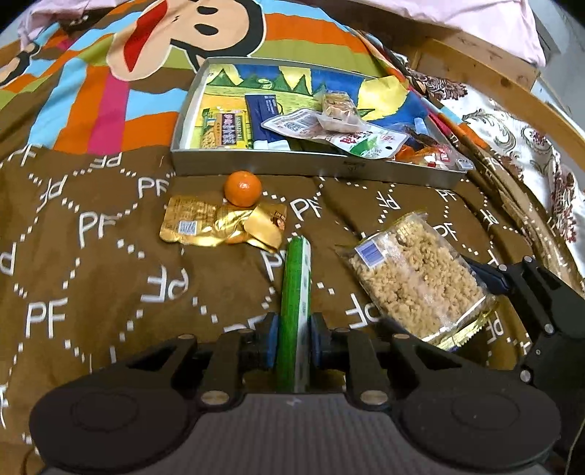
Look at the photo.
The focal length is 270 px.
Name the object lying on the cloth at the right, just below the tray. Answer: A clear bag of tan, crumbly-looking food
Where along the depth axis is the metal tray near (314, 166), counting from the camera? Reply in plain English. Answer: From where the picture was taken, the metal tray near (314, 166) is about 269 mm away.
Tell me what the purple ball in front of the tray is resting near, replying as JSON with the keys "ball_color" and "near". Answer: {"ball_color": "orange, not purple", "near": "gold packets"}
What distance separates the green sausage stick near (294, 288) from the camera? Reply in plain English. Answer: The green sausage stick near (294, 288) is at a depth of 153 mm.
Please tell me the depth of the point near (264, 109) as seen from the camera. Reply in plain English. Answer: The image puts the point near (264, 109) at a depth of 322 mm.
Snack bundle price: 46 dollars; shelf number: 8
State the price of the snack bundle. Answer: The snack bundle costs 46 dollars.
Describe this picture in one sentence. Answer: A black gripper reaches over a brown patterned cloth holding a green stick-shaped item, gold packets, a small orange ball and a clear bag of tan food, with a tray of assorted packets behind them.
